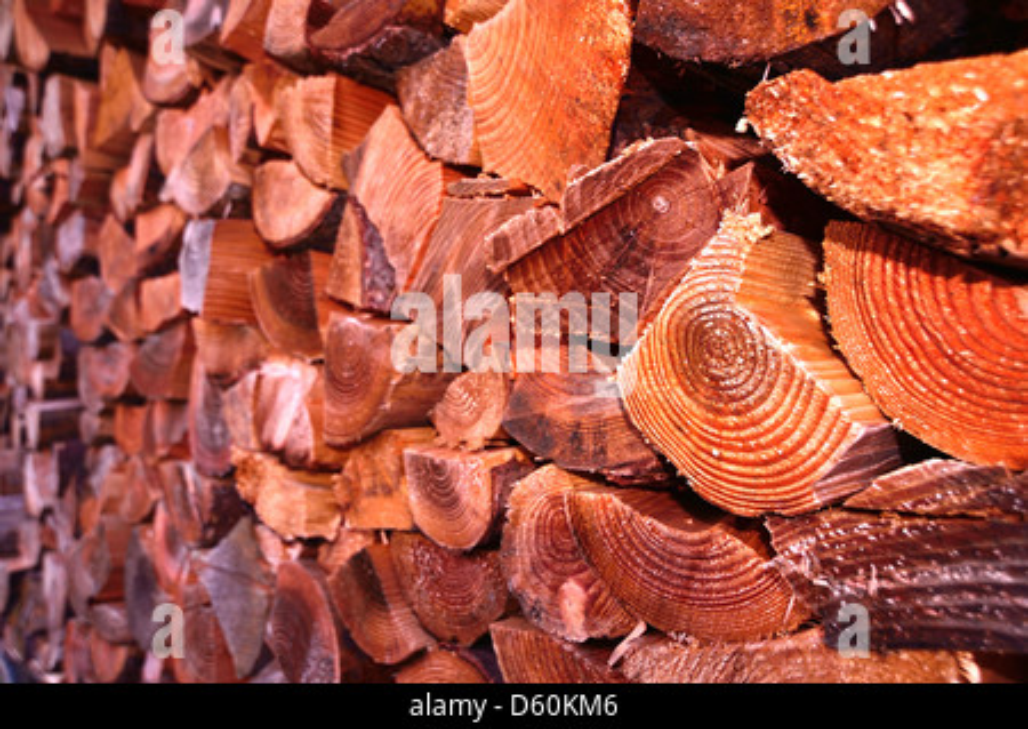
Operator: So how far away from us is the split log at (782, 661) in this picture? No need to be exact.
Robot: About 497 millimeters.
